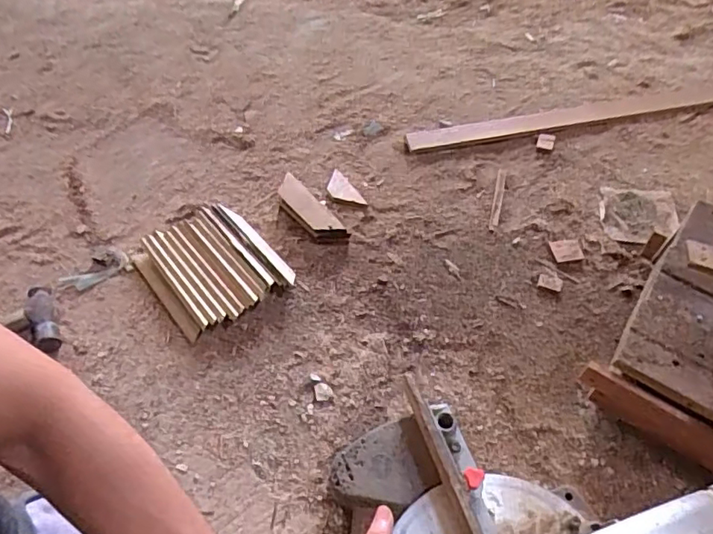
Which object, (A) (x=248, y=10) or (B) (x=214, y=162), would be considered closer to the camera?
(B) (x=214, y=162)

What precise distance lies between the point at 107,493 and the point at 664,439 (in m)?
0.522

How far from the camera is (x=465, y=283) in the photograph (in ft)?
2.379

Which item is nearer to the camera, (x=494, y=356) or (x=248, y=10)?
(x=494, y=356)

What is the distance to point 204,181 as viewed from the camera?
2.815 feet

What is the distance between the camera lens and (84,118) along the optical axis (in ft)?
3.176

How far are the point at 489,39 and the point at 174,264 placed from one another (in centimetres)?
73.7

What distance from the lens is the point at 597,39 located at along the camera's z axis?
3.434 feet

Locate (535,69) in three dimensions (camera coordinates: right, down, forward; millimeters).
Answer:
(317, -350, 987)

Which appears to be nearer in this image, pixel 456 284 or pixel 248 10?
pixel 456 284

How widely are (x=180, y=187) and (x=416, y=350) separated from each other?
1.476 feet

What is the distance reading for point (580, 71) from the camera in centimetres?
96.9

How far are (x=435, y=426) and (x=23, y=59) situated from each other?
1.053 m

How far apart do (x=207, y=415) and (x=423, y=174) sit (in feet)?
1.522

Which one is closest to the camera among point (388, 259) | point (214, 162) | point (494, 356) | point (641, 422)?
point (641, 422)

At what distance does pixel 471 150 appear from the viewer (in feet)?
2.827

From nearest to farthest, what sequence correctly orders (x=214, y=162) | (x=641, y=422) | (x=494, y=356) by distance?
(x=641, y=422), (x=494, y=356), (x=214, y=162)

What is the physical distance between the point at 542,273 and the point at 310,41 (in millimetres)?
713

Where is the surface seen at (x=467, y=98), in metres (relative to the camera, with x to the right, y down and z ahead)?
(0.193, -0.293, 0.962)

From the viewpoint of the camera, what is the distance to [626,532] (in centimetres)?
26.3

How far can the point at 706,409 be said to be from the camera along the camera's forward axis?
53.5cm

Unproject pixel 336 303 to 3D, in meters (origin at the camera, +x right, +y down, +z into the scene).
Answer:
(-0.026, 0.047, 0.718)

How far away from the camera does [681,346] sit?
0.562 meters
